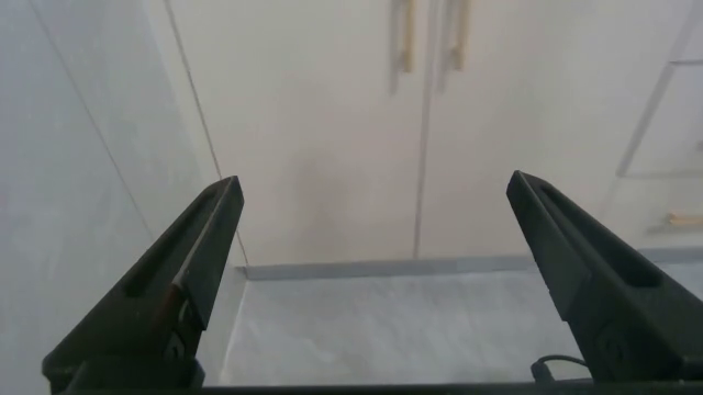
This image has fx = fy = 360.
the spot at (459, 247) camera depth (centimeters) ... 83
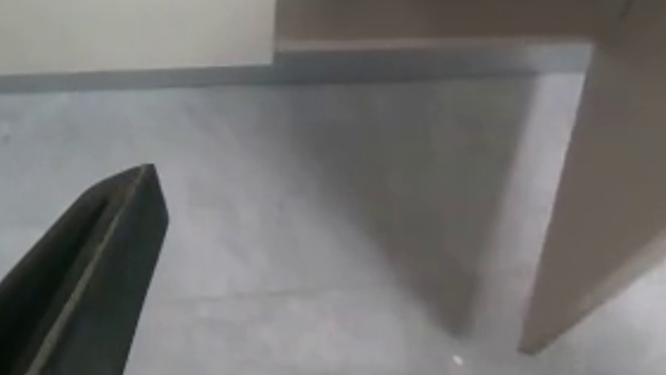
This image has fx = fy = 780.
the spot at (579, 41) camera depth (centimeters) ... 86
